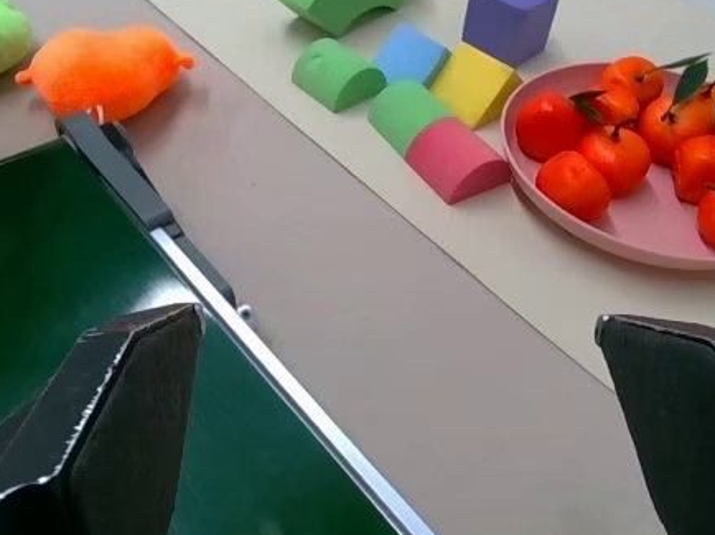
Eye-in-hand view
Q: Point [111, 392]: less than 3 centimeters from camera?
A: No
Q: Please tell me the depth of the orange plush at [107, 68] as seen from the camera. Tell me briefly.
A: 38.7 centimeters, roughly.
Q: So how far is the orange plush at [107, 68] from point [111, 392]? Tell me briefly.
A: Best guess: 36.8 centimeters.
